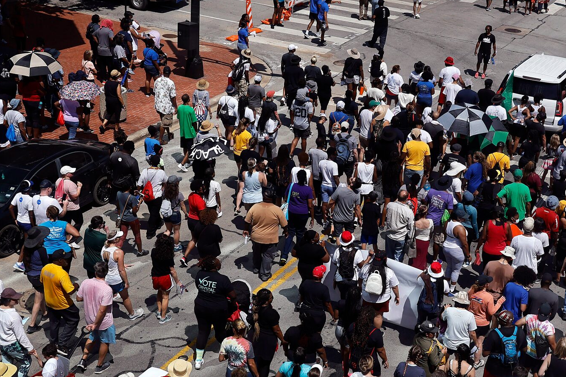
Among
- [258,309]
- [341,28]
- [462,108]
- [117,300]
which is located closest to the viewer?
[258,309]

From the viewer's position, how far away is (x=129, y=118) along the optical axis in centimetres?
2180

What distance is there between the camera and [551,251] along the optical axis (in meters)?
14.6

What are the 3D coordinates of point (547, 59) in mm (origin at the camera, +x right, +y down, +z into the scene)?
(7037, -3438, 21351)

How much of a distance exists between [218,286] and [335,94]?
523 inches

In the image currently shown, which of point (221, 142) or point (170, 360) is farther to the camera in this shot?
point (221, 142)

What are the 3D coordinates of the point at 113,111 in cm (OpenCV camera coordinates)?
(-385, -178, 1990)

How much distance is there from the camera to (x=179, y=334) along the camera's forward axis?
13069 millimetres

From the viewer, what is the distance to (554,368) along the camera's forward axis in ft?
33.1

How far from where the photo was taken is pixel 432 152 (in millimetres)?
17826

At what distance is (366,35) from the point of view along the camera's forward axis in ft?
96.5

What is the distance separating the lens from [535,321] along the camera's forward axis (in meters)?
10.9

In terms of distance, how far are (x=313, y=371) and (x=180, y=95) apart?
14759 mm

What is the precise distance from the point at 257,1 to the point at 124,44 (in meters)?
11.8

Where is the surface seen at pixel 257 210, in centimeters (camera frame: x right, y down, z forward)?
(-40, 37, 1382)

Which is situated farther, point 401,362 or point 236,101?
point 236,101

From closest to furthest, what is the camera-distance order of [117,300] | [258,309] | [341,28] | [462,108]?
1. [258,309]
2. [117,300]
3. [462,108]
4. [341,28]

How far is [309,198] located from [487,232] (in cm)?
309

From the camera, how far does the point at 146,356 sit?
41.0ft

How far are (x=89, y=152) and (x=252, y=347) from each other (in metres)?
6.80

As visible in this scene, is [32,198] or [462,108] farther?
[462,108]

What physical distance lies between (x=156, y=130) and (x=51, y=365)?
6441mm

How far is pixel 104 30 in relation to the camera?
2203 centimetres
